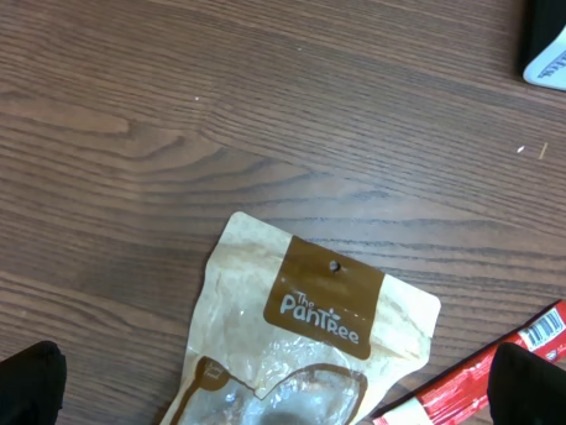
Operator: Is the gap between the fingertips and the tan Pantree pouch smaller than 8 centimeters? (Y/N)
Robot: N
